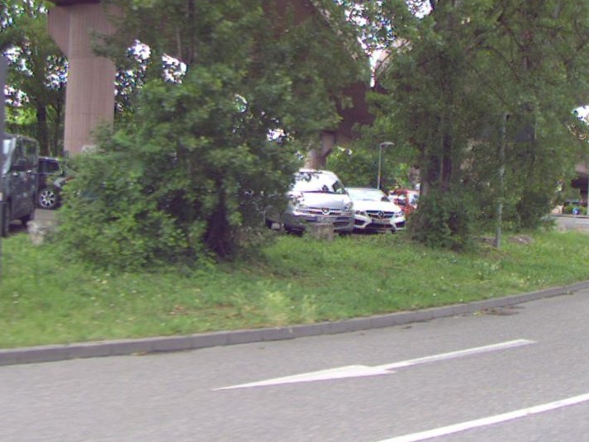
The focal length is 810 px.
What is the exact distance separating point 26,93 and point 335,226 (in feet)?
95.3

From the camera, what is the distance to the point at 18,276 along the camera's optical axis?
989 centimetres

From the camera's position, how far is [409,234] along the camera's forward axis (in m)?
20.3

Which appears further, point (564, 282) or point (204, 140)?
point (564, 282)

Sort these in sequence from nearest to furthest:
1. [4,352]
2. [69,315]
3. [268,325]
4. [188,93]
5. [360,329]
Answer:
[4,352]
[69,315]
[268,325]
[360,329]
[188,93]

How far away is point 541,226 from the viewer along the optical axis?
98.4 ft

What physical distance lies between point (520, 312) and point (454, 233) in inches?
286

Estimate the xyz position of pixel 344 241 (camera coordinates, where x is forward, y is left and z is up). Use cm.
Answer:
(1849, -107, -44)

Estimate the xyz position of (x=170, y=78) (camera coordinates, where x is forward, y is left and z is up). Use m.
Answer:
(11.81, 1.83, 2.01)

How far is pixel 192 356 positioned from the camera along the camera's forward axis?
8.04 m

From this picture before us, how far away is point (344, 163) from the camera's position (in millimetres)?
51658

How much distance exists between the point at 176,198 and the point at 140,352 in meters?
4.36

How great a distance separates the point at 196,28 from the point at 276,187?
8.24ft

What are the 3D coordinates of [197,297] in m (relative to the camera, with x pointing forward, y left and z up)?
(10.49, 1.26, -0.96)

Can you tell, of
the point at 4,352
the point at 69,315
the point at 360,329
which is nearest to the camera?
the point at 4,352

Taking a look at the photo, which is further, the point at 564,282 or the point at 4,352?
the point at 564,282

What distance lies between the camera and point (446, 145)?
20440 mm

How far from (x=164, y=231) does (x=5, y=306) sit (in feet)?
10.3

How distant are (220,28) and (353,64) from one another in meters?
2.51

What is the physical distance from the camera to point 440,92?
18611mm

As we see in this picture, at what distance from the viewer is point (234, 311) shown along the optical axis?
10.0 meters

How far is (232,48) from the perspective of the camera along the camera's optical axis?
437 inches

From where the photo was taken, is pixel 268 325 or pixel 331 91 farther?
pixel 331 91
